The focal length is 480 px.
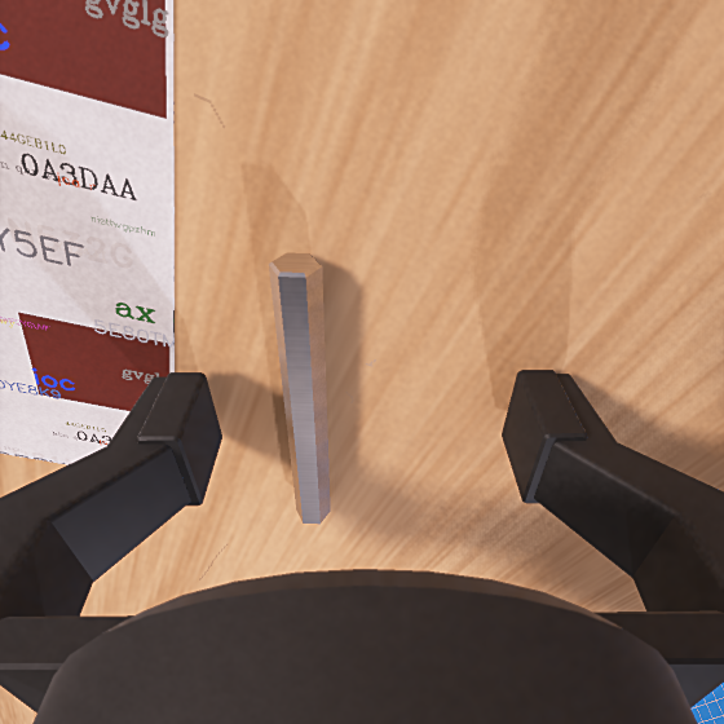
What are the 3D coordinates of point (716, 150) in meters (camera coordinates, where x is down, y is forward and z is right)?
(-0.033, 0.074, 0.055)

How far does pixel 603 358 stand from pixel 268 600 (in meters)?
0.09

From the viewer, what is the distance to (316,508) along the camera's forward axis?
12.5 cm

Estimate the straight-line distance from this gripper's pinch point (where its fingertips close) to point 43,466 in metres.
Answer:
0.09

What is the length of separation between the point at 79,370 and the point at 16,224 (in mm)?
35

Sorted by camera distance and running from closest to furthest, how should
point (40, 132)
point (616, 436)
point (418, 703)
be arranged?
point (418, 703) → point (40, 132) → point (616, 436)

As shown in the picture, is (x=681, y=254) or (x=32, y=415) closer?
(x=681, y=254)

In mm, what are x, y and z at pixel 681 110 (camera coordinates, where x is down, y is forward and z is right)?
(-37, 71, 48)

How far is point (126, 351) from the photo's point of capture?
104mm

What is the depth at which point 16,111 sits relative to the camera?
0.241 feet

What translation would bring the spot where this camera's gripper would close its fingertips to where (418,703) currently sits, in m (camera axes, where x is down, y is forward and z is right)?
(0.013, -0.075, 0.004)

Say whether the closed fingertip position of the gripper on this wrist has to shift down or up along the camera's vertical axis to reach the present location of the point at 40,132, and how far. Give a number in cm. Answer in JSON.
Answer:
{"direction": "up", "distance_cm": 4.6}

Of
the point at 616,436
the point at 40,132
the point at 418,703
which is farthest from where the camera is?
the point at 616,436

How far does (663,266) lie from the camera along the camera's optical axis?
0.286 feet

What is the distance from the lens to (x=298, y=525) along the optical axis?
14.6cm

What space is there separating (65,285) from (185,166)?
0.04 m

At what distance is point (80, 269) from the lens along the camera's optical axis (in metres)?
0.09

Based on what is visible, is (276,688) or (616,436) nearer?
(276,688)

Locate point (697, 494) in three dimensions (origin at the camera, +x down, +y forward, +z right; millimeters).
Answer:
(21, 76, 53)

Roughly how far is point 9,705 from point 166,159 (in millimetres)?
356

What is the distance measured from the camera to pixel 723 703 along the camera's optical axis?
329 millimetres

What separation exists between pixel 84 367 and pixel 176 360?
2.2cm

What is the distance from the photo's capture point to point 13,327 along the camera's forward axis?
100 millimetres

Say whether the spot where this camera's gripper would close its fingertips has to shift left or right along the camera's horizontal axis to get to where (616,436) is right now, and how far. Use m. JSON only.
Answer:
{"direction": "right", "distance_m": 0.062}

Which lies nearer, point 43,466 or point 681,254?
point 681,254

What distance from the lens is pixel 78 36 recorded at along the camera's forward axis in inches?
2.64
